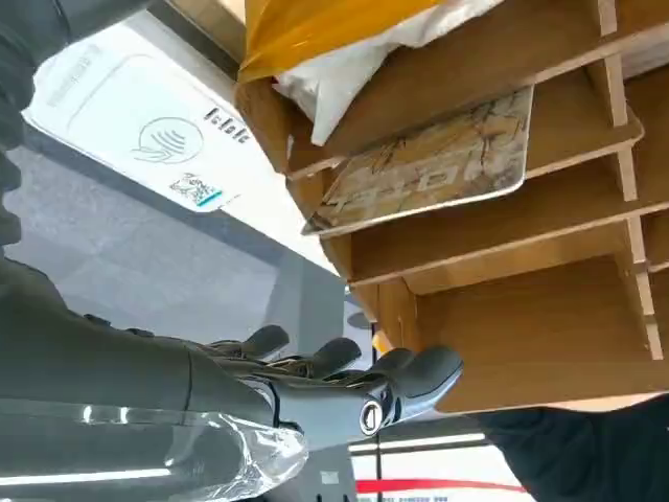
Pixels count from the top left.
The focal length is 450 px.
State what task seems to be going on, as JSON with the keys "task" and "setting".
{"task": "handling a card near a contactless reader panel", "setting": "indoors, beside a wooden compartment shelf"}

What depth would a depth sensor at the camera report for the white card-reader sensor panel near column 140, row 130 (cm)?
20cm

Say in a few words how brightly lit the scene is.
Well lit overall.

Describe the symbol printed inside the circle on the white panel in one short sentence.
It shows curved signal waves, like a contactless symbol, with a hand drawn beside them.

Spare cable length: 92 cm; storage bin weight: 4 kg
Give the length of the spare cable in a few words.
92 cm

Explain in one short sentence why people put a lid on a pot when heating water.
A lid traps heat and steam, so the water boils faster.

Distance between the beige patterned plastic card near column 433, row 161 and the white card-reader sensor panel near column 140, row 130 please
(Unit: cm)
15cm

